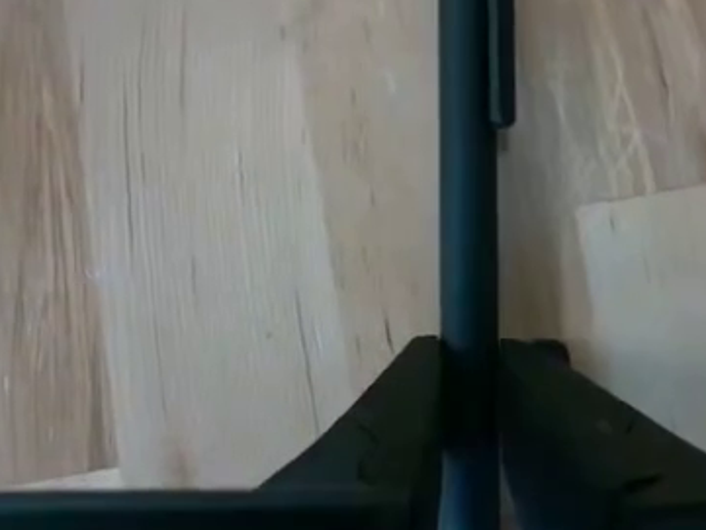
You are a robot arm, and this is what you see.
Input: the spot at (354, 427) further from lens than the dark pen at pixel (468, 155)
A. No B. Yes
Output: A. No
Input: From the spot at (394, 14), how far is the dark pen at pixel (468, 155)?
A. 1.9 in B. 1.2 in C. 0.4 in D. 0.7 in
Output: B. 1.2 in
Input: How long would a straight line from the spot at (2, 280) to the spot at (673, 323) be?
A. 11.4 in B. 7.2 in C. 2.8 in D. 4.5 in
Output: D. 4.5 in
